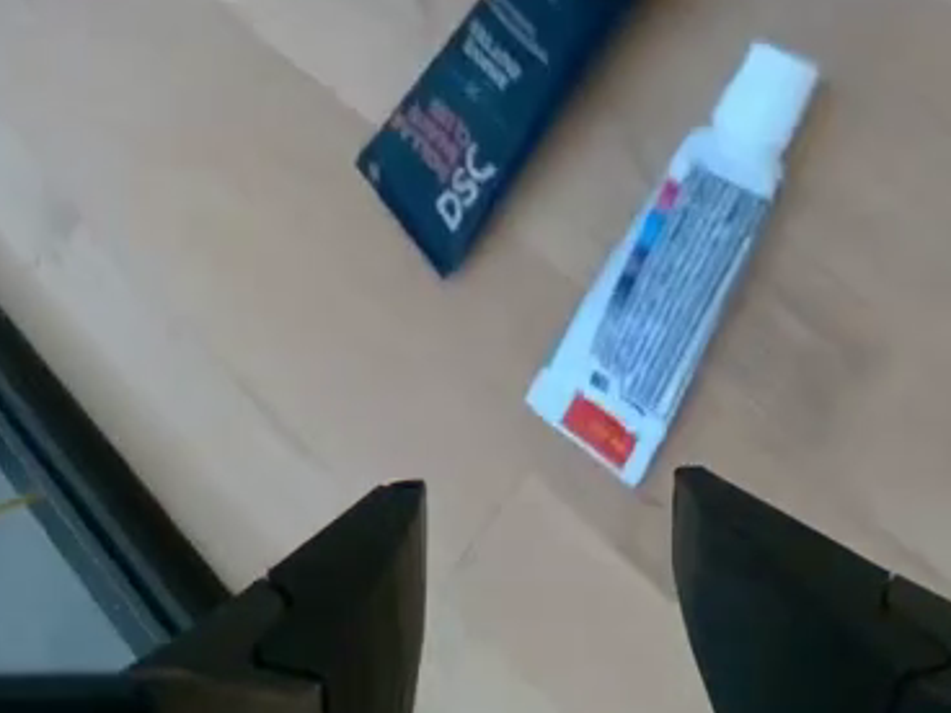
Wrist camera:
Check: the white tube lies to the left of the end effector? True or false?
false
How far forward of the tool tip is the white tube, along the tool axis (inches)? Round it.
3 inches
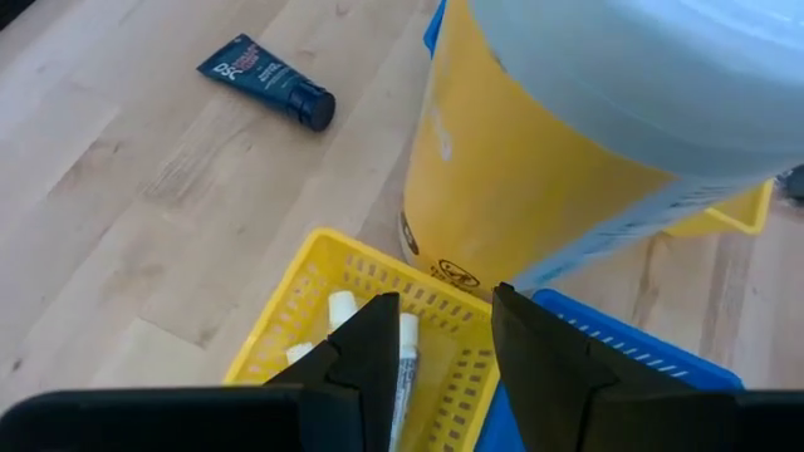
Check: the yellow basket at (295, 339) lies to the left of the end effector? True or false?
true
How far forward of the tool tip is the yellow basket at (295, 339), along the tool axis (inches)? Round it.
4 inches
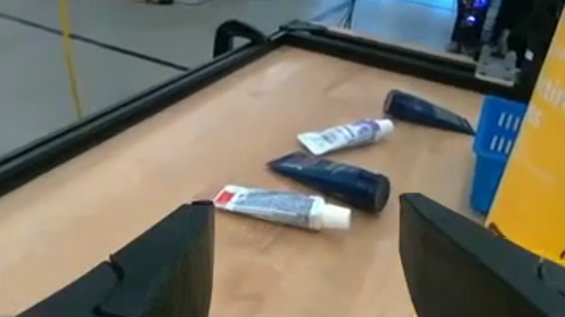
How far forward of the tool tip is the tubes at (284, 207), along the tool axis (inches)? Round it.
9 inches
